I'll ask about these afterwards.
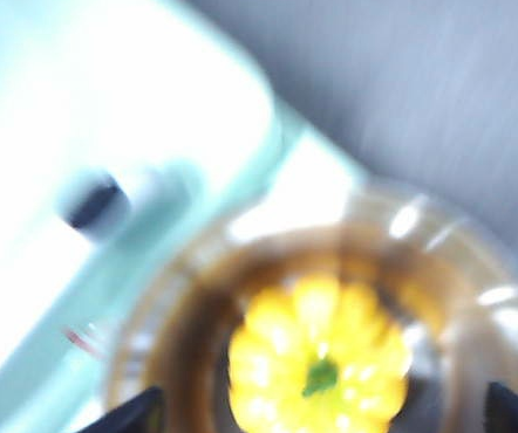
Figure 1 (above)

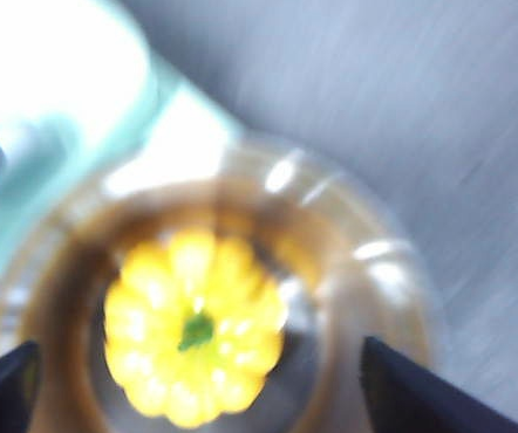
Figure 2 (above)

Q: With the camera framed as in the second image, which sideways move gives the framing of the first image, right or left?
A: Left.
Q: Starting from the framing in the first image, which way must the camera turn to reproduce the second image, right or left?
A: Right.
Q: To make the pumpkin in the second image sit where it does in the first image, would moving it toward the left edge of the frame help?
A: No.
